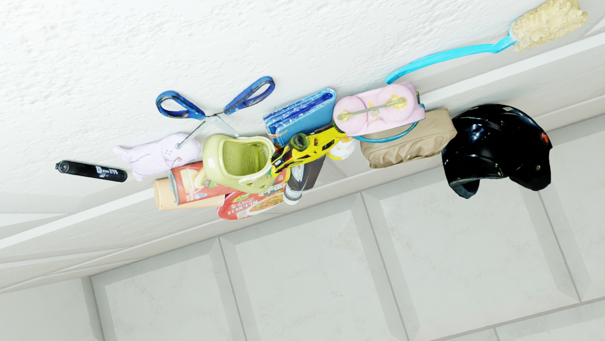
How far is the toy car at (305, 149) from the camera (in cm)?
66.7
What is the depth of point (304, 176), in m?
0.827
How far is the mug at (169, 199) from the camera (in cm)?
84.5
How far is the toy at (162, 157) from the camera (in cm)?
59.8
